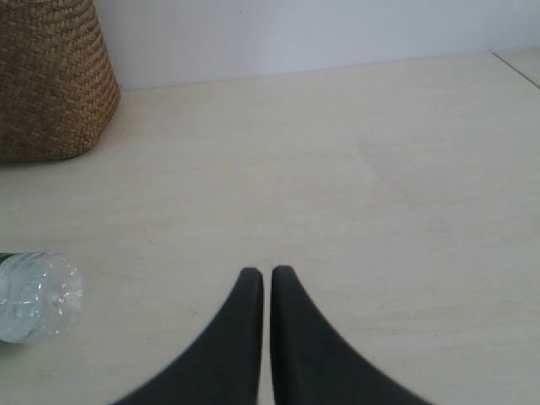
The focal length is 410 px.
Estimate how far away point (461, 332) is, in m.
0.279
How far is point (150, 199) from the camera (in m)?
0.430
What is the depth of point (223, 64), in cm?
64.5
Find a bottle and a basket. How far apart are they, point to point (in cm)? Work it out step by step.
Bottle: at (38, 295), depth ≈ 28.9 cm
Basket: at (50, 84), depth ≈ 45.2 cm
Difference across the image ≈ 20.0 cm
Depth difference = 45.2 − 28.9 = 16.3 cm
Total distance = √(difference across the image² + depth difference²) = √(20.0² + 16.3²) = 25.8 cm
